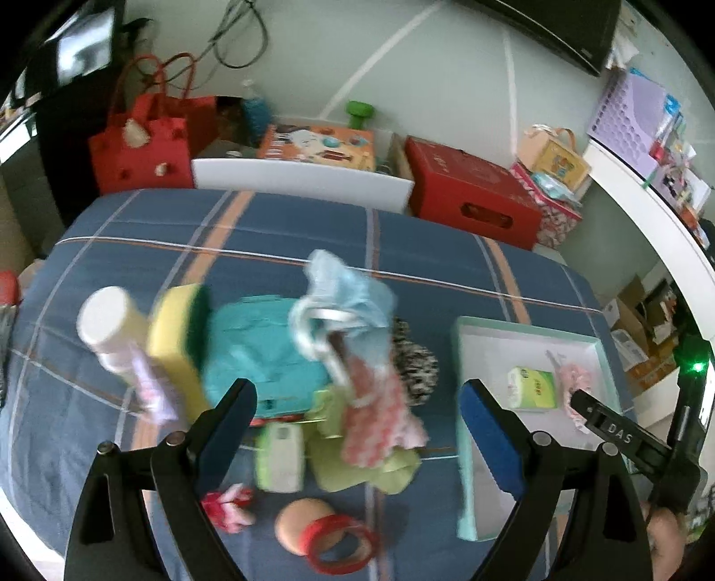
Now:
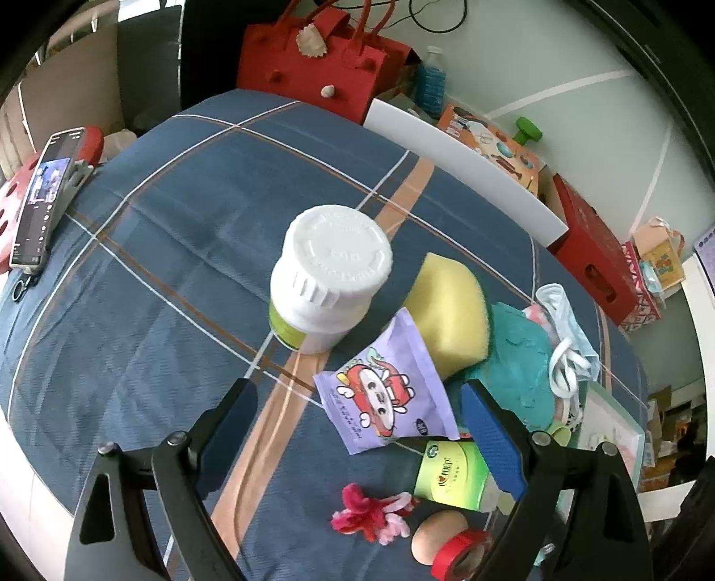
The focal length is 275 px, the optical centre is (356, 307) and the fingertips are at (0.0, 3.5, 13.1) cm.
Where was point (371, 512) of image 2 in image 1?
[210, 504]
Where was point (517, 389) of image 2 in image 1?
[247, 369]
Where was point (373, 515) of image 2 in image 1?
[212, 507]
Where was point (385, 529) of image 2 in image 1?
[228, 518]
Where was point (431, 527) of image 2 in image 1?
[285, 516]
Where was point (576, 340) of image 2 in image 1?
[337, 295]
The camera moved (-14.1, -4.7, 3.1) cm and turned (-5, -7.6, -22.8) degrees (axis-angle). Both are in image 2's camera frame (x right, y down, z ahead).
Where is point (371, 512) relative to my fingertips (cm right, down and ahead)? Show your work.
Same point in image 1: (210, 504)
Lens distortion: too large to triangulate
Estimated depth ≈ 13.9 cm
Right of the camera ≈ 1.0 cm
Down from the camera ≈ 13.0 cm
From the fingertips = (right, down, depth) - fingertips = (1.0, 13.0, 13.9) - (0.0, 3.5, 13.1) = (1.0, 9.5, 0.8) cm
Would closing now pinch that exact spot? no
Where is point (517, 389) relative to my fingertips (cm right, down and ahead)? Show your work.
Same point in image 1: (247, 369)
Lens distortion: too large to triangulate
Estimated depth ≈ 13.1 cm
Right of the camera ≈ 9.1 cm
Down from the camera ≈ 4.6 cm
From the fingertips = (right, down, depth) - fingertips = (9.1, 4.6, 13.1) - (0.0, 3.5, 13.1) = (9.1, 1.1, 0.0) cm
Would closing now pinch that exact spot? no
